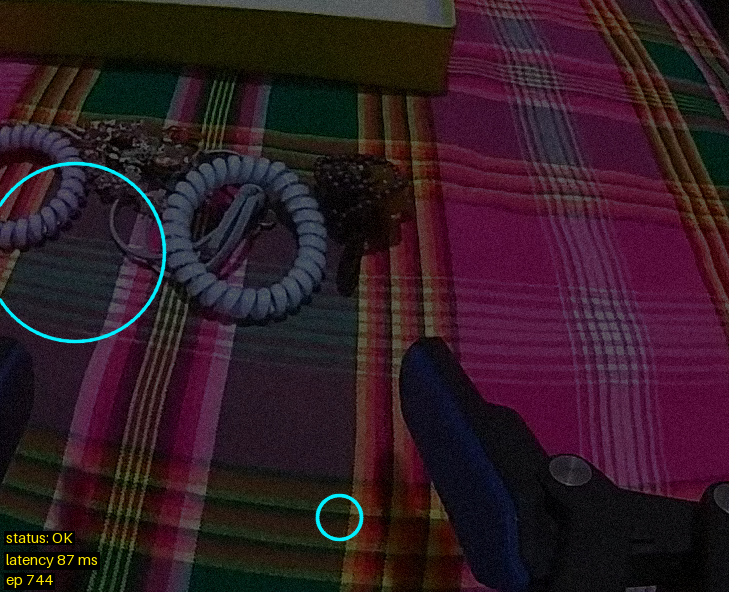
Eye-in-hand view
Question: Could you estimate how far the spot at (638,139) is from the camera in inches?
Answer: approximately 10.3 inches

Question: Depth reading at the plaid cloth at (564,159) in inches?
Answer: approximately 9.7 inches

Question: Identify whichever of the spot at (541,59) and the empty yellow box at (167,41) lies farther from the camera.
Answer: the spot at (541,59)

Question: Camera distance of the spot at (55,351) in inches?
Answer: approximately 6.4 inches

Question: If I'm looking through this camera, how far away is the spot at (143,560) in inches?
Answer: approximately 5.4 inches

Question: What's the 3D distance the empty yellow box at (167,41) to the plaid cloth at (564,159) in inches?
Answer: approximately 6.9 inches

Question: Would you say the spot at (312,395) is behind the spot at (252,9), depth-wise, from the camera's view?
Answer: no

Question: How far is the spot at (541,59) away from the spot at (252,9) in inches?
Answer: approximately 5.8 inches

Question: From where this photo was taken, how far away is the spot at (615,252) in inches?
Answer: approximately 8.7 inches

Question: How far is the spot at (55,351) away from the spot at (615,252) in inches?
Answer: approximately 7.7 inches

